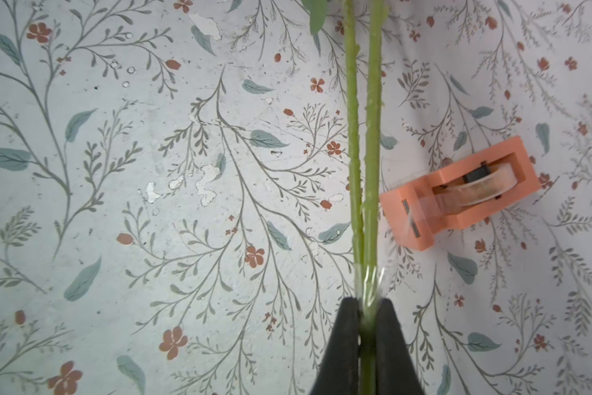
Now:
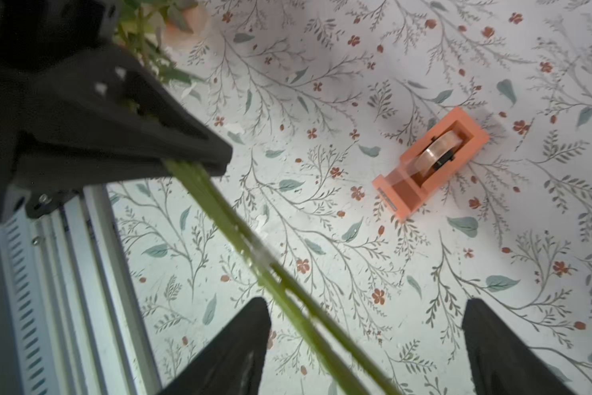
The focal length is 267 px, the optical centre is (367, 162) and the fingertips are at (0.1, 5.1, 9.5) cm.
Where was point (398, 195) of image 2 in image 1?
[425, 217]
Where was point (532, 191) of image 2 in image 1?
[536, 252]
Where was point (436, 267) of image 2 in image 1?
[420, 307]
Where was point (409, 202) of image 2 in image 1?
[432, 227]
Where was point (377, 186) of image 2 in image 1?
[403, 196]
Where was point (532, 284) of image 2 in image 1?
[510, 352]
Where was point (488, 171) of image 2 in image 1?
[502, 216]
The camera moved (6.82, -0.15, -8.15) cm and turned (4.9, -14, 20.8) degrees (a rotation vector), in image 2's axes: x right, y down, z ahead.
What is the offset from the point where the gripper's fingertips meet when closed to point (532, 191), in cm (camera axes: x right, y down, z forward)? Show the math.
Match in image 1: (536, 252)
Lens distortion: small
Corrected for the turn = (536, 252) rotated by (-4.9, 14, -20.8) degrees = (687, 204)
Parallax in x = 687 - 532 = 155 px
Pixels from centre = 687 - 367 = 320 px
Depth = (focal length * move right - pixels from centre * move ahead) / parallax = (267 * 6.82 - 320 * (-8.15)) / 155 = (1820.94 - (-2608)) / 155 = 4428.94 / 155 = 28.6 cm
Right of the camera ≈ 17.6 cm
Down from the camera ≈ 2.8 cm
Offset = (right, down, depth) - fingertips = (17.6, 2.8, 28.6) - (0.1, 5.1, 9.5) = (17.5, -2.3, 19.1) cm
Between the fingers? no
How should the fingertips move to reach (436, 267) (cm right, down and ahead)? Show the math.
Match in image 1: (420, 307)
Lens distortion: small
Corrected for the turn = (420, 307) rotated by (-4.9, 14, -20.8) degrees = (560, 310)
Parallax in x = 560 - 436 = 124 px
Pixels from centre = 560 - 367 = 193 px
Depth = (focal length * move right - pixels from centre * move ahead) / parallax = (267 * 6.82 - 193 * (-8.15)) / 124 = (1820.94 - (-1572.95)) / 124 = 3393.89 / 124 = 27.4 cm
Right of the camera ≈ 7.0 cm
Down from the camera ≈ 10.0 cm
Offset = (right, down, depth) - fingertips = (7.0, 10.0, 27.4) - (0.1, 5.1, 9.5) = (6.9, 4.9, 17.9) cm
Between the fingers? no
